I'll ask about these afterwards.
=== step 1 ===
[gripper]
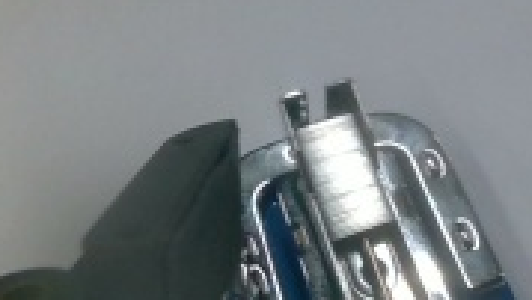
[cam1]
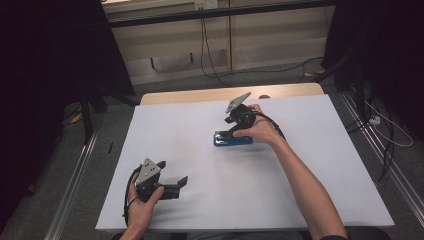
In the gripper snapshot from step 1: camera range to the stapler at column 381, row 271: 117 mm
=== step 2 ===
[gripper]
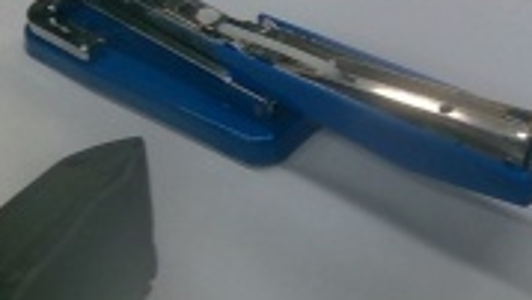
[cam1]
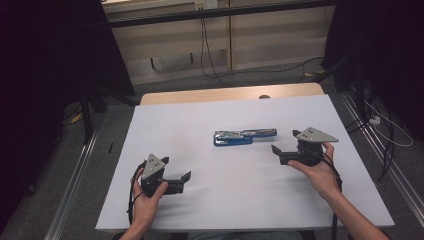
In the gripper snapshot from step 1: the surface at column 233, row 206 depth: 95 mm
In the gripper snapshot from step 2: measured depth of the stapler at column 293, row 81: 201 mm
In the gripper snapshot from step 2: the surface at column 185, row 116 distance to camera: 228 mm
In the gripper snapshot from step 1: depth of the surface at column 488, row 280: 128 mm
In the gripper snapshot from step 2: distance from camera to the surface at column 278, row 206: 204 mm
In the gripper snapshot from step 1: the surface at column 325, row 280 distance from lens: 122 mm
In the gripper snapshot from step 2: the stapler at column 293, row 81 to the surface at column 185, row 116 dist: 46 mm
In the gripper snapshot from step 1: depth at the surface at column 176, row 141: 95 mm
